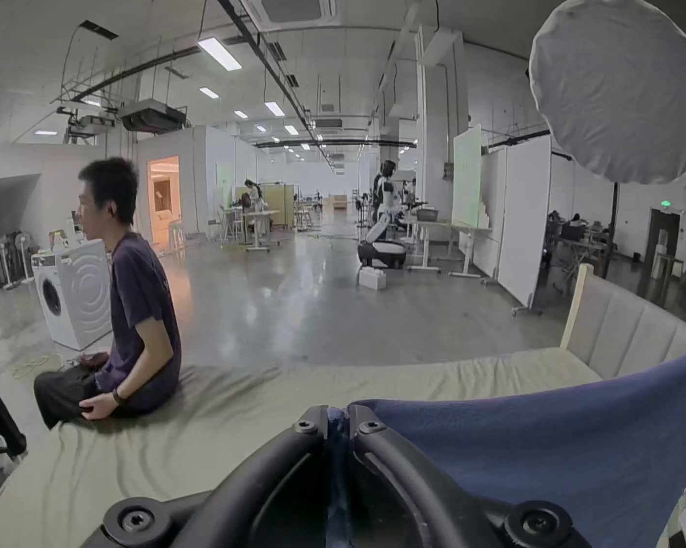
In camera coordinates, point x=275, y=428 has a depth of 669 millimetres.
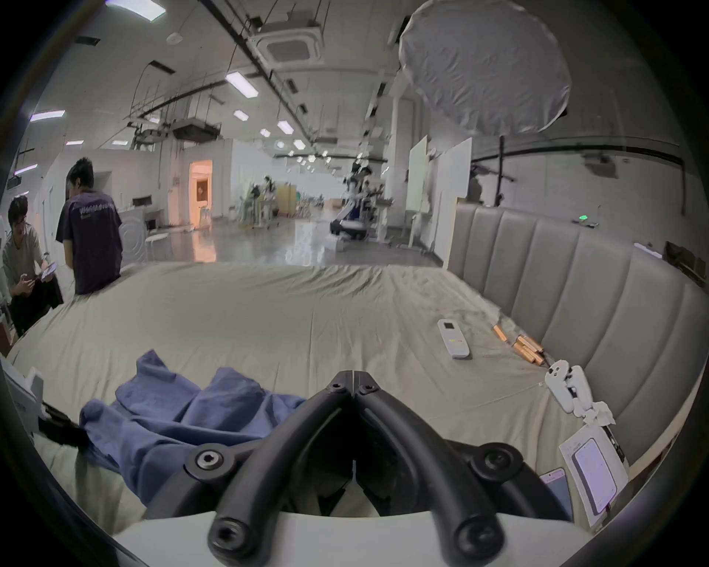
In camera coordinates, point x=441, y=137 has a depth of 5379 millimetres.
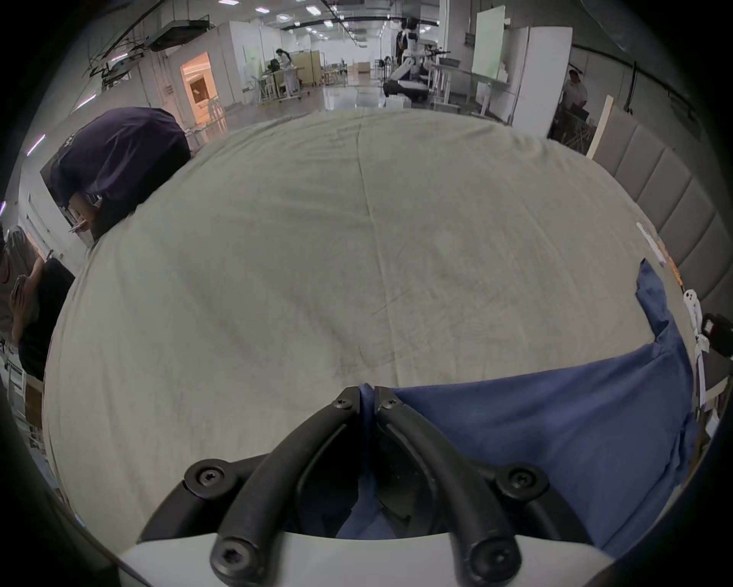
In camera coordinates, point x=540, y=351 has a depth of 135 millimetres.
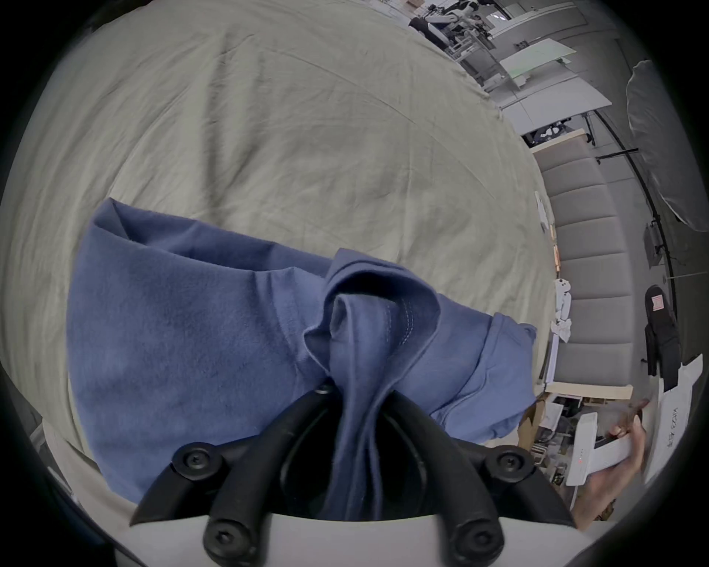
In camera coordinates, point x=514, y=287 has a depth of 273 millimetres.
